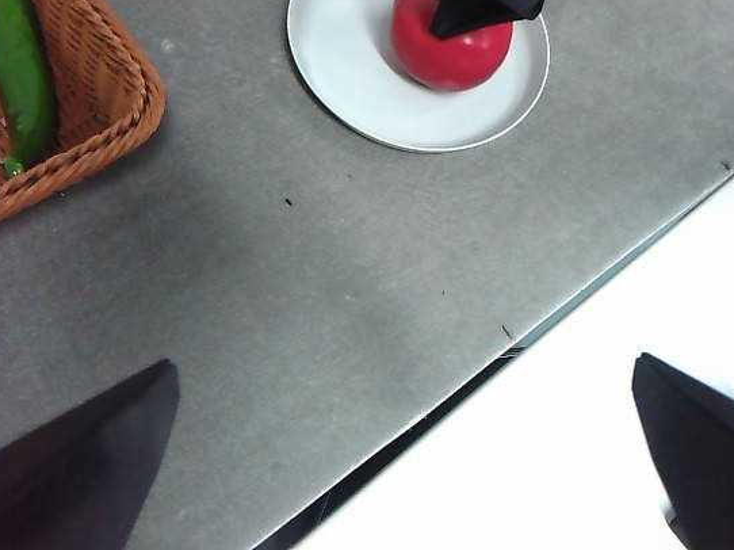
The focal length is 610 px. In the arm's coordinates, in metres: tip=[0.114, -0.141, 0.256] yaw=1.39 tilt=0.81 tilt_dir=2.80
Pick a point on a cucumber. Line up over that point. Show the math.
Cucumber: at (12, 42)
Going straight down, the gripper lands at: (340, 462)
Gap right in the picture: about -0.199 m
Gap up in the picture: about 0.219 m
Picture right, in the arm's axes = (cos(yaw), sin(yaw)) = (cos(1.39), sin(1.39)) = (0.180, 0.984)
Picture up, in the arm's axes = (-sin(yaw), cos(yaw)) = (-0.984, 0.180)
Move = gap right * picture right + gap up * picture up = -0.199 * (0.180, 0.984) + 0.219 * (-0.984, 0.180) = (-0.251, -0.156) m
New position = tip + move = (0.114, -0.141) + (-0.251, -0.156) = (-0.137, -0.297) m
Length of the move = sqrt((-0.251)^2 + (-0.156)^2) = 0.296 m
Lined up to begin with (within 0.02 m)? 0.296 >= 0.02, so no
